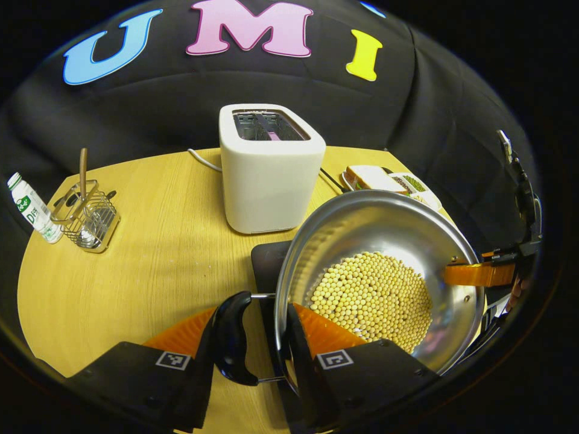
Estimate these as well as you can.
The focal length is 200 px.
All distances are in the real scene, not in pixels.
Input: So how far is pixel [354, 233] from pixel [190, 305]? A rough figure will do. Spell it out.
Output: twenty-three centimetres
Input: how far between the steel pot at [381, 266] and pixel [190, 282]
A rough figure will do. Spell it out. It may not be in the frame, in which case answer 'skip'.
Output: twenty-six centimetres
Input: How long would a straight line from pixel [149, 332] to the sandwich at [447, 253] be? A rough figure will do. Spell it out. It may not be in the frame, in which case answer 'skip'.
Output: skip
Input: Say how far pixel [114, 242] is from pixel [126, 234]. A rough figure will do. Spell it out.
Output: three centimetres
